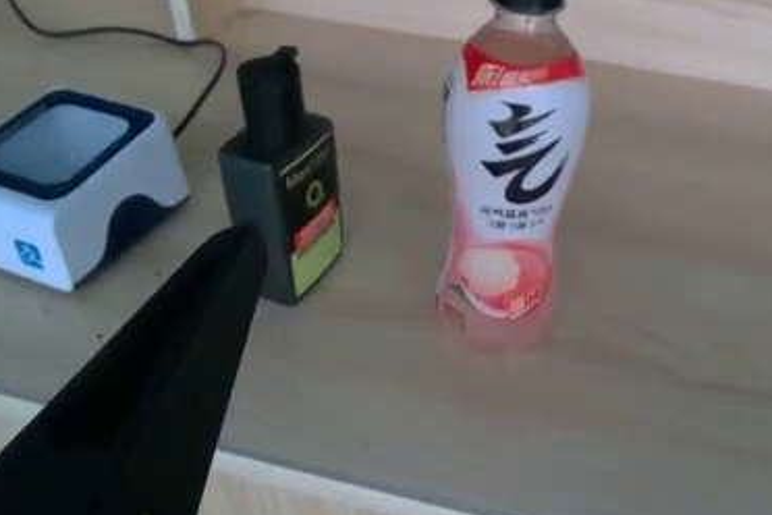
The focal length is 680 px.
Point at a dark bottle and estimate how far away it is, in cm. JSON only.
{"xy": [289, 185], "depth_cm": 35.0}
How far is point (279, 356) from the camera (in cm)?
38.2
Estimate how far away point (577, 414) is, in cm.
36.7
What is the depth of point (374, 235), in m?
0.46
